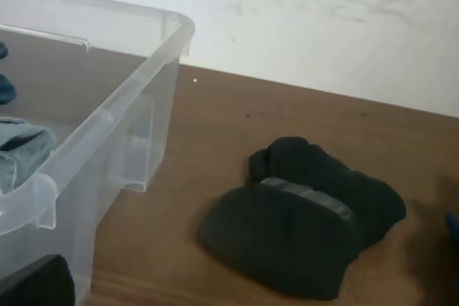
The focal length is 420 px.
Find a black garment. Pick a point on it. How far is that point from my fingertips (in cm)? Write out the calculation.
Where the fingertips would meet: pixel (270, 277), depth ≈ 9.5 cm
Black garment: pixel (282, 233), depth ≈ 29.9 cm
Ahead = object depth - fingertip depth = 29.9 - 9.5 = 20.4 cm
Right of the fingertips ≈ 0.8 cm
Down from the fingertips ≈ 4.3 cm
Total distance = sqrt(ahead^2 + right^2 + down^2) = sqrt(20.4^2 + 0.8^2 + 4.3^2) = 20.9 cm
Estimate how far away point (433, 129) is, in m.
0.595
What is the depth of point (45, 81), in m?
0.405
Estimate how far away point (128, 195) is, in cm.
36.1
